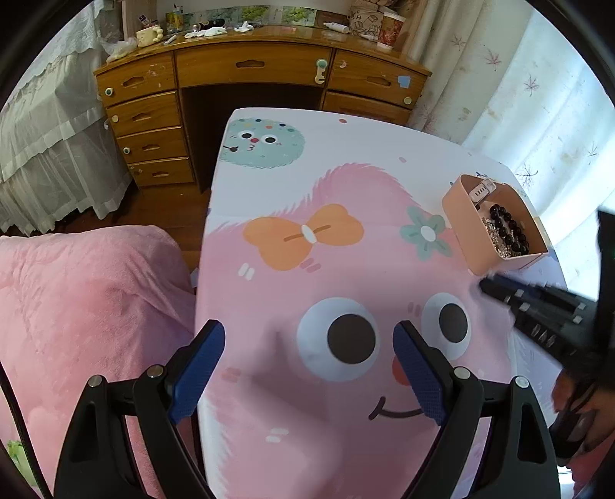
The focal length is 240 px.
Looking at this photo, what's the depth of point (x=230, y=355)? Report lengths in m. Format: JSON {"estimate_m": 0.163}
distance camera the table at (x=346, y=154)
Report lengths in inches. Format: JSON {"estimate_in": 11.4}
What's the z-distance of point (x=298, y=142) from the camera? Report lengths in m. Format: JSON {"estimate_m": 0.287}
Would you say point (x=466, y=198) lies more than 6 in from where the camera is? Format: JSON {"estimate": true}
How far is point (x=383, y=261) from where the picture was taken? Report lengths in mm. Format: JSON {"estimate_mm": 220}
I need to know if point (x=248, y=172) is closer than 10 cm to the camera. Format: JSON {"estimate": false}
